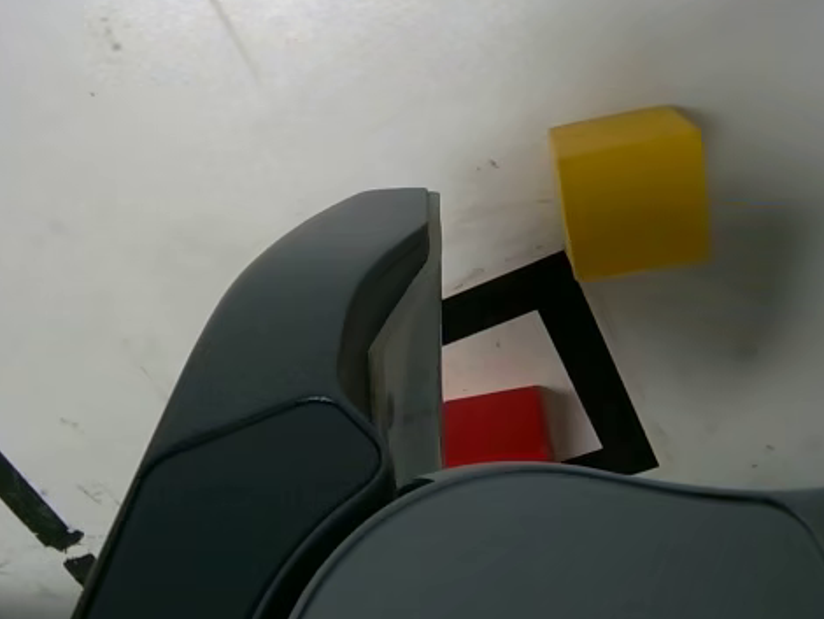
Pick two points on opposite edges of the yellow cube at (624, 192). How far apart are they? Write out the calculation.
Actual size ≈ 4.0 cm
Edges: (562, 203), (704, 180)
Size in the image = √((704 − 562)² + (203 − 180)²) = 144 px
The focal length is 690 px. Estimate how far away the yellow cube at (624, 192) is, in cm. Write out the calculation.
Distance from the camera = focal length × actual size ÷ size in the image = 690 × 4.0 ÷ 144 = 19.2 cm
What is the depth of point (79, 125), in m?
0.249
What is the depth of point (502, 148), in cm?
23.8
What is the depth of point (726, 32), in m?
0.215
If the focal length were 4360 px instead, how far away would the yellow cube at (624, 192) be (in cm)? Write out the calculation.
Distance from the camera = focal length × actual size ÷ size in the image = 4360 × 4.0 ÷ 144 = 121.1 cm
